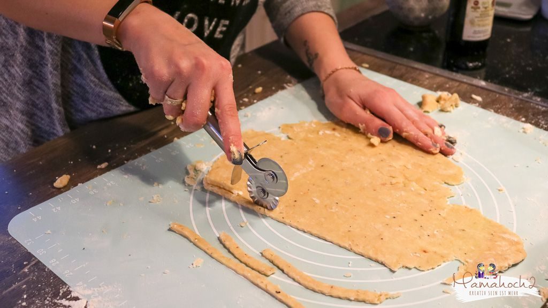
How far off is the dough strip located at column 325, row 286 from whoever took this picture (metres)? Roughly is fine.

0.72 metres

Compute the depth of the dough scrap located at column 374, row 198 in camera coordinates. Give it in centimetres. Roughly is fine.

82 centimetres

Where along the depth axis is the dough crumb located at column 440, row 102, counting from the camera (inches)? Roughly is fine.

39 inches

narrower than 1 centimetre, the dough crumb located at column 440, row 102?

no

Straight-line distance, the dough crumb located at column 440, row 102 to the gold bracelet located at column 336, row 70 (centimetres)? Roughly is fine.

14 centimetres

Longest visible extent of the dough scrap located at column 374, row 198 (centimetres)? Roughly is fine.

35 centimetres

